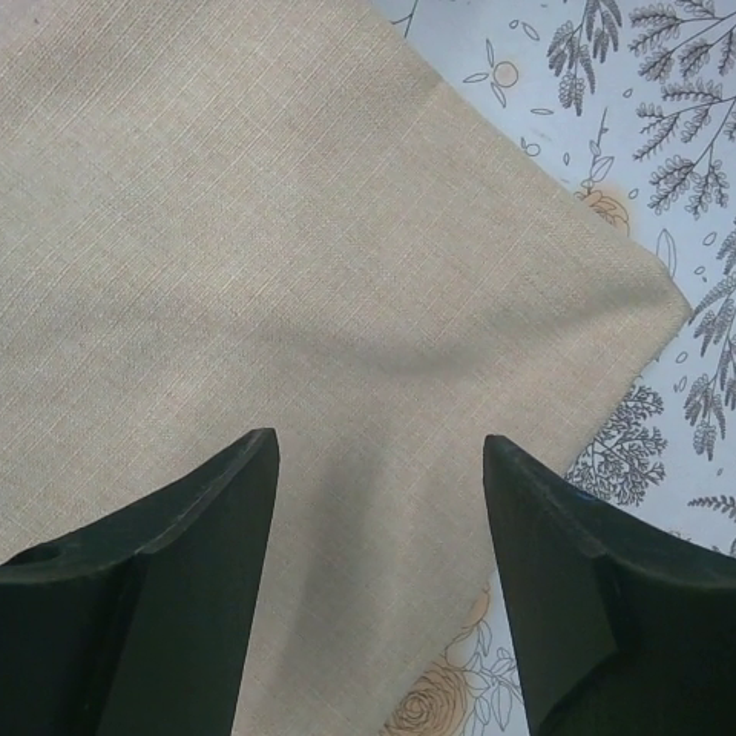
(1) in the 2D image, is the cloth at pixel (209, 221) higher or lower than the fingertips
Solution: The cloth at pixel (209, 221) is higher in the 2D image.
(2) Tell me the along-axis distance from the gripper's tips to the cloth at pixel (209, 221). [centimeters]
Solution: It's 8.3 centimeters.
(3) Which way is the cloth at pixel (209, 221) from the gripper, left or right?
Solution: That's left.
